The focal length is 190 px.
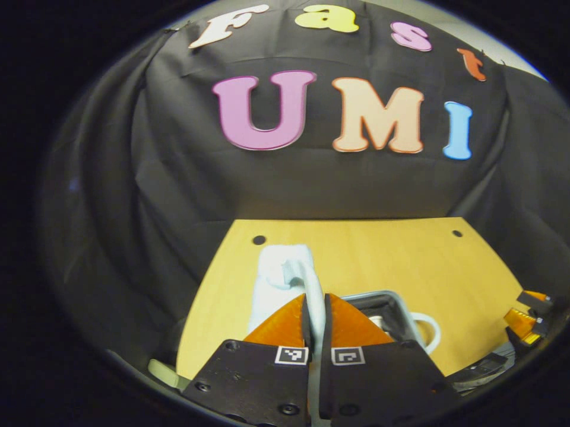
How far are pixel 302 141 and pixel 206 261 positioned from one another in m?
0.792

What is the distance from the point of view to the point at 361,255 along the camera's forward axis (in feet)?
1.875

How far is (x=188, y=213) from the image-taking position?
2.462 ft

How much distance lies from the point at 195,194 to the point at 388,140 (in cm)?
74.6

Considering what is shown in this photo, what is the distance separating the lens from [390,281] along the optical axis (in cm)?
45.8

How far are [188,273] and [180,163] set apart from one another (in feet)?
2.070

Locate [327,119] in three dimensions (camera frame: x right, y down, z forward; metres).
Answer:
(0.116, -0.328, 0.505)

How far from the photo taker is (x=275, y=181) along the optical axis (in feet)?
2.164

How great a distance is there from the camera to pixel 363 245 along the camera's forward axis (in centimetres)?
61.6

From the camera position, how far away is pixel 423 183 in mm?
606

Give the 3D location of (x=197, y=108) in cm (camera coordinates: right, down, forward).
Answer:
(-31.1, -38.9, 49.2)

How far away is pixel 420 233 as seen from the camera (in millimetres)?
624

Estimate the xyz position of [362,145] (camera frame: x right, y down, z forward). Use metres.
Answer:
(0.244, -0.259, 0.547)

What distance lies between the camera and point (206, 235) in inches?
32.37

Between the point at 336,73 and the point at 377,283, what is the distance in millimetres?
726

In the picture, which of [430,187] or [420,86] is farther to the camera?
[430,187]

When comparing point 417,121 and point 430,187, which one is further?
point 430,187

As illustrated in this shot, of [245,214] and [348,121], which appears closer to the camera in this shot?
[348,121]

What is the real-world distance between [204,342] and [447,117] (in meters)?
1.125

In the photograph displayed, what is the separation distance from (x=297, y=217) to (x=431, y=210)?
2.035ft

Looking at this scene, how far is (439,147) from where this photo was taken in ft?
1.657
